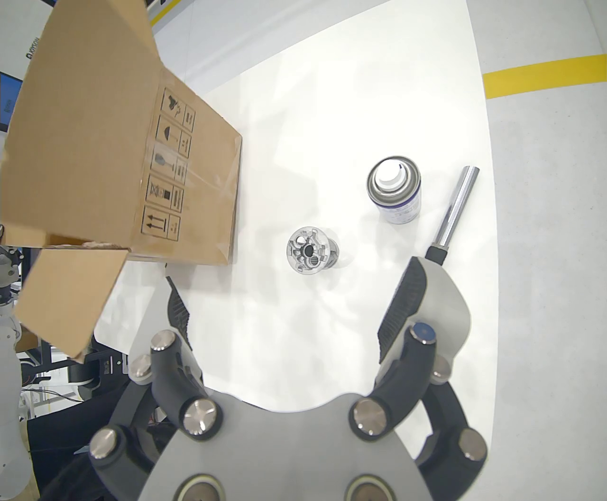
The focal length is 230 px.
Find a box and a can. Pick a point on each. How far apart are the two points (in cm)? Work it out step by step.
Box: pixel (119, 156), depth ~ 24.5 cm
Can: pixel (395, 189), depth ~ 18.6 cm
Difference in the image plane ~ 28.4 cm
Depth difference = 24.5 - 18.6 = 5.9 cm
Distance = sqrt(difference in the image plane**2 + depth difference**2) = sqrt(28.4**2 + 5.9**2) = 29.0 cm
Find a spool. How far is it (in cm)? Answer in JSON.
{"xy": [309, 249], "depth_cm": 27.6}
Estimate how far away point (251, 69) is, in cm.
39.9
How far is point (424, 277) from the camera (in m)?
0.087
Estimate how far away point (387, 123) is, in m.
0.283
